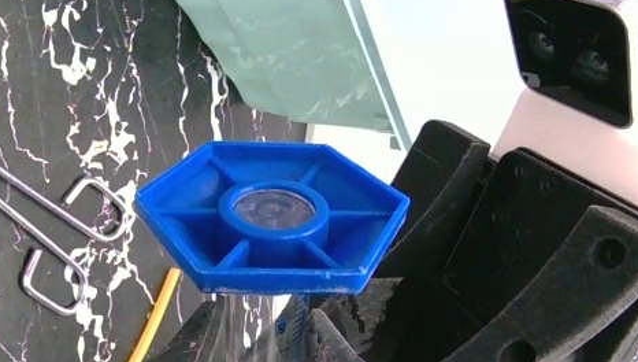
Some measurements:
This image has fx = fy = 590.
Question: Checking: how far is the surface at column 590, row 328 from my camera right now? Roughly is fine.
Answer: 6 in

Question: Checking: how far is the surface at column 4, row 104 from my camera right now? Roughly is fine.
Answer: 11 in

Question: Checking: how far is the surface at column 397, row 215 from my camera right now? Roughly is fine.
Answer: 5 in

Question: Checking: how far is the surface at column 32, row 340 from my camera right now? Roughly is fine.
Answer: 12 in

